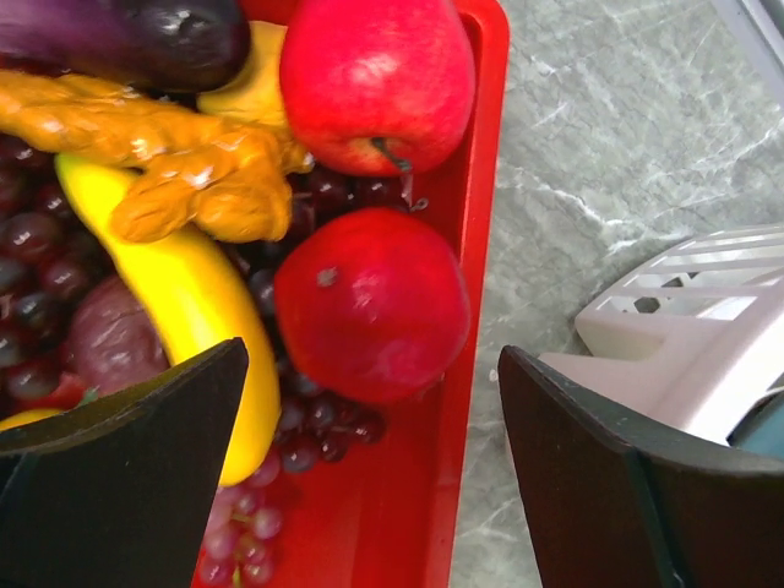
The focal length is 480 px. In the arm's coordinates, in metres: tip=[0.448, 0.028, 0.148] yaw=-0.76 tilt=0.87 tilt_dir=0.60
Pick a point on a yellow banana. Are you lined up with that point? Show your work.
Yellow banana: at (197, 300)
Where the gripper would land if it went straight down: (364, 348)
Error right in the image ~ -0.057 m
Error up in the image ~ 0.015 m
Image right, in the arm's axes = (cos(yaw), sin(yaw)) = (cos(-0.76), sin(-0.76)) = (0.725, -0.689)
Image up, in the arm's axes = (-sin(yaw), cos(yaw)) = (0.689, 0.725)
Move = error right * image right + error up * image up = -0.057 * (0.725, -0.689) + 0.015 * (0.689, 0.725) = (-0.031, 0.050) m
New position = tip + move = (0.448, 0.028) + (-0.031, 0.050) = (0.417, 0.078) m
Length of the move = sqrt((-0.031)**2 + 0.050**2) = 0.059 m
Lined up (within 0.02 m)? 0.059 >= 0.02, so no
